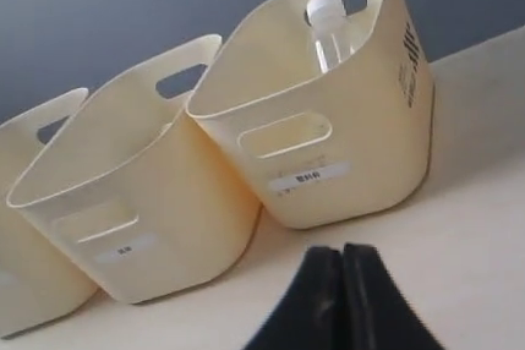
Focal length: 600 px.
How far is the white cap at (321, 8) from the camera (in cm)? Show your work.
Physical size ≈ 4.1 cm
Edge pixels: (306, 11), (343, 4)
Size in pixels = √((343 - 306)² + (11 - 4)²) = 38 px
Distance from the camera = focal length · physical size / size in pixels = 600 · 4.1 / 38 = 64.7 cm
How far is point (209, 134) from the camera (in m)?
0.489
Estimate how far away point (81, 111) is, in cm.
65.3
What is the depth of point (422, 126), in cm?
54.6
